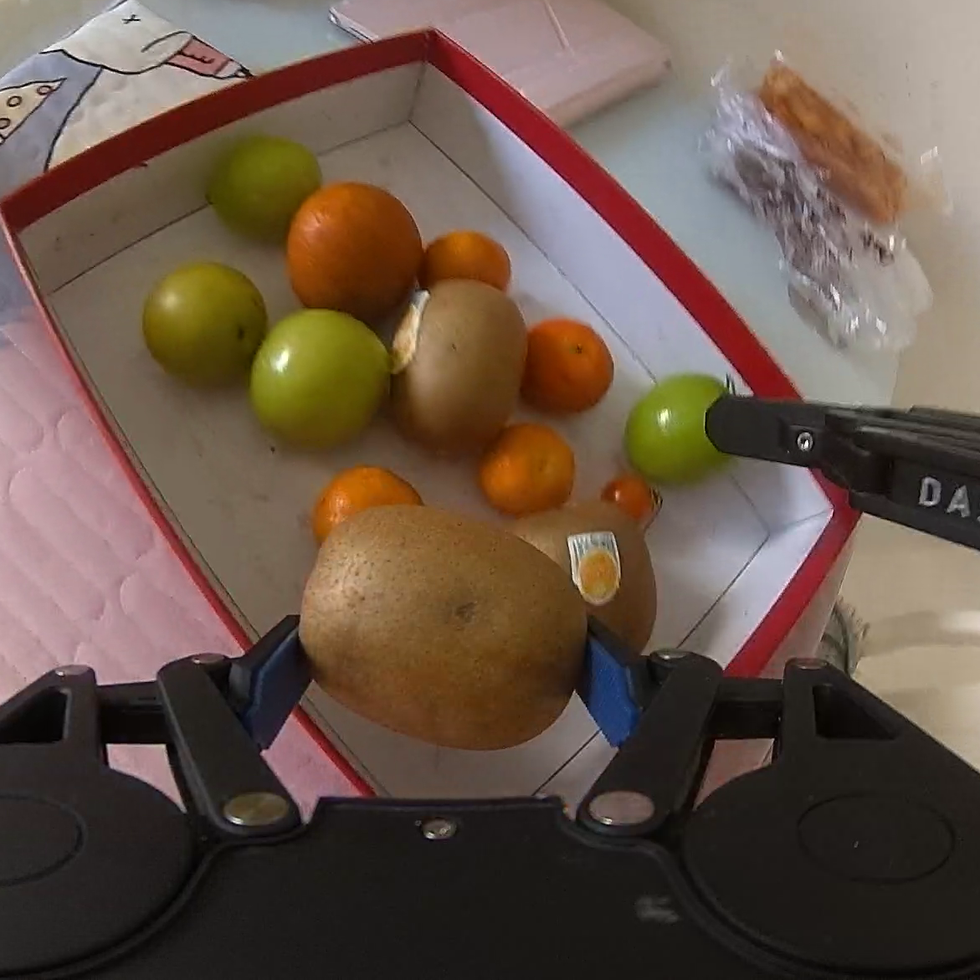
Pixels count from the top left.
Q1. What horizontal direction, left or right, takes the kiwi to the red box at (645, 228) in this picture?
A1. right

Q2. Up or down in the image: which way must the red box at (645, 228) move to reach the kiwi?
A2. down

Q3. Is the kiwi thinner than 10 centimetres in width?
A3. yes

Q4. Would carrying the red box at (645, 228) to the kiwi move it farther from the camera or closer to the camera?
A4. closer

